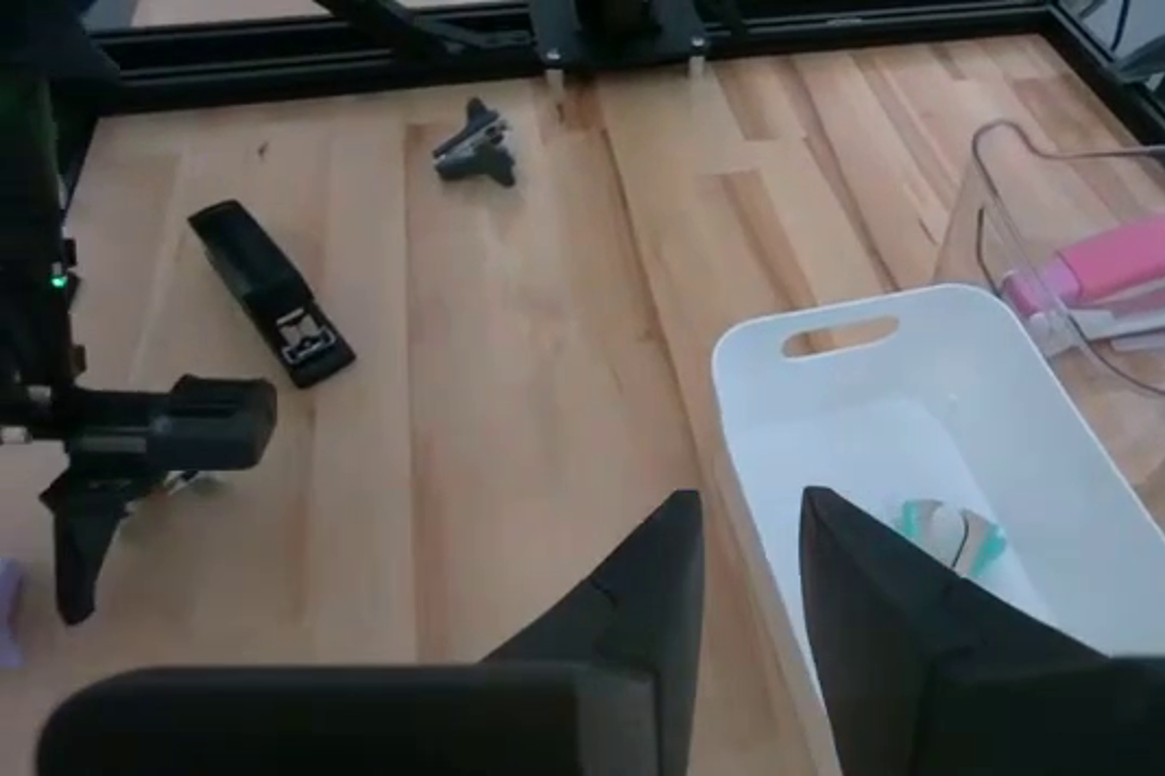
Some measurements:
Across, is the black stapler bigger than 5cm? Return a boolean. Answer: False
Looking at this photo, what's the depth of the black stapler (centimetres)? Answer: 33.8cm
How far is the black stapler at (271, 317) from the dark stapler remover at (474, 140) (centimetres)? Answer: 17.7cm
